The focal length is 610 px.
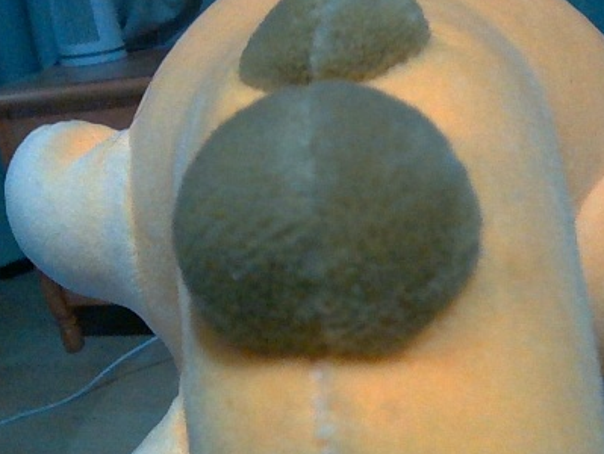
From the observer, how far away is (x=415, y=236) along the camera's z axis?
55 millimetres

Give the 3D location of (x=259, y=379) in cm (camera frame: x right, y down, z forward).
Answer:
(-0.4, 1.4, 5.7)

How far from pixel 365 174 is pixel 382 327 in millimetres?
14

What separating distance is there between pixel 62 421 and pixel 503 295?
1.026 meters

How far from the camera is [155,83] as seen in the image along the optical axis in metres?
0.121

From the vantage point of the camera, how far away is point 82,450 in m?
0.886

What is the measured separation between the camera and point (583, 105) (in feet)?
0.345

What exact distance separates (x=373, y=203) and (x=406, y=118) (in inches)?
0.42

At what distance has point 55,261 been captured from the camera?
13.3cm

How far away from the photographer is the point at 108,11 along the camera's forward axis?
1.035 meters

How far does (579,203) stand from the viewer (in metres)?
0.105

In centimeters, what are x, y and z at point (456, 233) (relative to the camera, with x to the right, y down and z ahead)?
(1.5, 0.1, 5.7)

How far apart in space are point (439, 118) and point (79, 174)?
0.091 m

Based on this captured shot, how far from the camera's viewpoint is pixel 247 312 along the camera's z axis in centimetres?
5.6

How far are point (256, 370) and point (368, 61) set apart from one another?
0.034 meters

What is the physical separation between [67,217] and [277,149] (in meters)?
0.086

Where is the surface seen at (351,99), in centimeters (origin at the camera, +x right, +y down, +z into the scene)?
(0.5, -1.3, 6.0)

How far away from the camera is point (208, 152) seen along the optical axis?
0.205 feet
